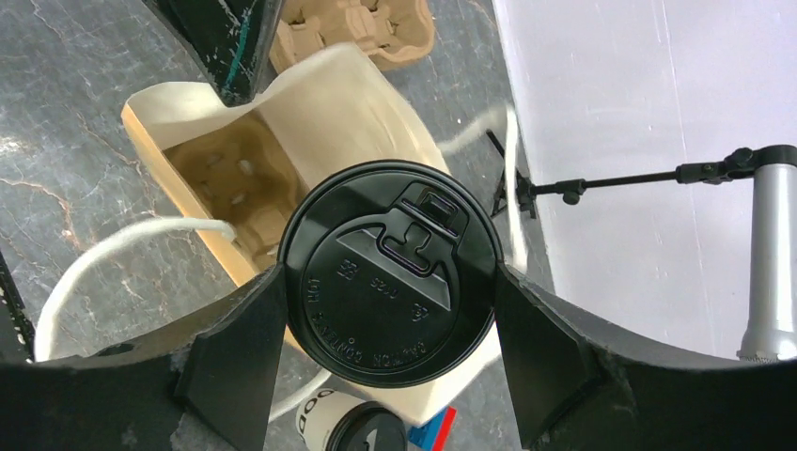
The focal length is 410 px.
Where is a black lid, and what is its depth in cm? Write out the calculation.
Pixel: (391, 246)
Endpoints: (377, 161), (409, 385)
Size in pixels = √((409 - 377)² + (385 - 161)²) = 226 px
True size ≈ 8.3 cm
Depth = focal length × true size / size in pixels = 410 × 8.3 / 226 = 15.1 cm
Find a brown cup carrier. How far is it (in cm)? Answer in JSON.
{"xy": [388, 25], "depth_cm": 50.4}
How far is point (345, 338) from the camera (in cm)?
14.9
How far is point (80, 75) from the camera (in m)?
0.356
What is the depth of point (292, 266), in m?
0.146
